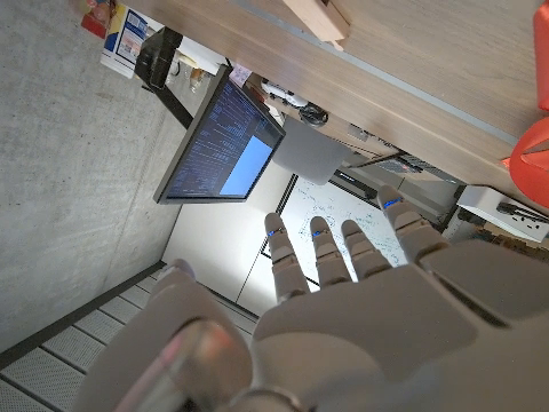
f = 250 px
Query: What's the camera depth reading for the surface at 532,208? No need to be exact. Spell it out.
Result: Forty-seven centimetres
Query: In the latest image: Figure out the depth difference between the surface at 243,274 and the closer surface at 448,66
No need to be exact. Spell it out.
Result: Two hundred twenty-one centimetres
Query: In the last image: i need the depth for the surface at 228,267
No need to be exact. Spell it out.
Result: Two hundred forty-six centimetres
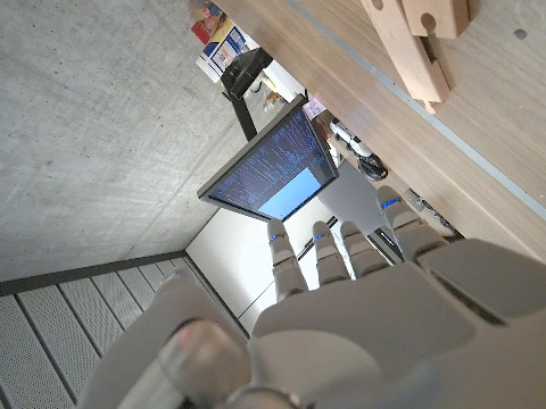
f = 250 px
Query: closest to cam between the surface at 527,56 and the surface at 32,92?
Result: The surface at 527,56
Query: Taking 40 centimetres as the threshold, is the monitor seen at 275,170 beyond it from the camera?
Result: Yes
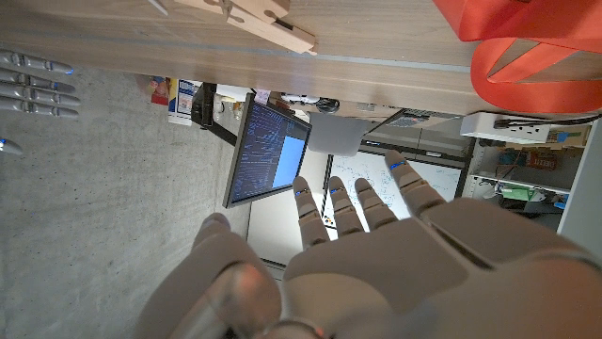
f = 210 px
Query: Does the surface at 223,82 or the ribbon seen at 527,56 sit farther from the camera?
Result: The surface at 223,82
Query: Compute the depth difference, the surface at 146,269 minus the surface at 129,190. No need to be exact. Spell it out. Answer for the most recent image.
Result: Nineteen centimetres
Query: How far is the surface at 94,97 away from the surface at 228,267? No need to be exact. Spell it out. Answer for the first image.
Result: One hundred sixty-eight centimetres
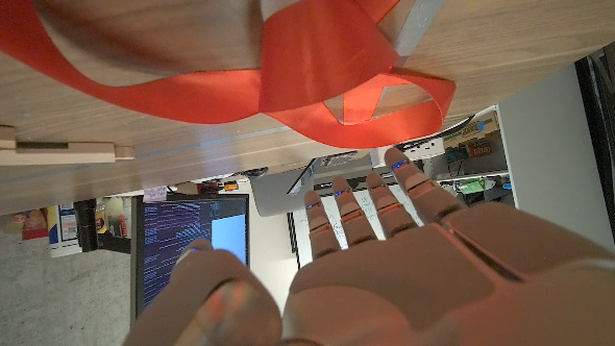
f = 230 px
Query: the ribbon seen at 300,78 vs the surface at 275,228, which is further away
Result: The surface at 275,228
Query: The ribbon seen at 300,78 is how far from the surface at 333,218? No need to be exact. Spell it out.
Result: One hundred ninety-three centimetres
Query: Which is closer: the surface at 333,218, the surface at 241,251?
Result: The surface at 241,251
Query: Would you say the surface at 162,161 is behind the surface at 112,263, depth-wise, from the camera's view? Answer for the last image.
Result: No
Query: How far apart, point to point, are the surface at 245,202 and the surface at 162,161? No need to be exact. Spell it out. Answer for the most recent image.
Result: Eighty-four centimetres
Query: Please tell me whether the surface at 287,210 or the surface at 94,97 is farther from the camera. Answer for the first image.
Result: The surface at 287,210
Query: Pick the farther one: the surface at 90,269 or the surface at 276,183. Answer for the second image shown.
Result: The surface at 90,269
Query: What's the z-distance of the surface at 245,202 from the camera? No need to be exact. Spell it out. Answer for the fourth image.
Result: One hundred sixteen centimetres
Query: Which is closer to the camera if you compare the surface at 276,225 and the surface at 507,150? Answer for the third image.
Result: The surface at 507,150
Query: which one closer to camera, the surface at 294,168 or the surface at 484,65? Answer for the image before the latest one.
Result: The surface at 484,65
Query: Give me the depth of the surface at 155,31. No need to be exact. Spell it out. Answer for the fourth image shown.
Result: Twelve centimetres
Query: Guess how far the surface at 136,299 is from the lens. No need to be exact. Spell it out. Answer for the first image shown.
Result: One hundred ninety-seven centimetres
